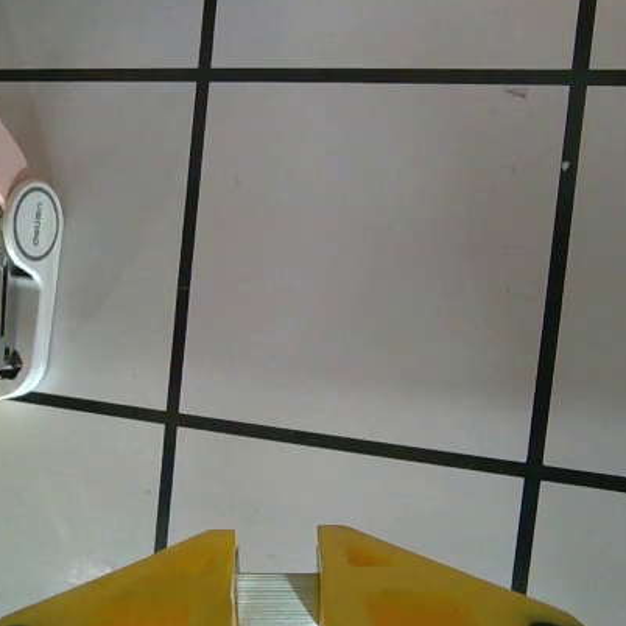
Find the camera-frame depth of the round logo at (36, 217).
Approximately 17.3 centimeters.
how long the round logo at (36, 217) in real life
Approximately 2.2 centimeters.
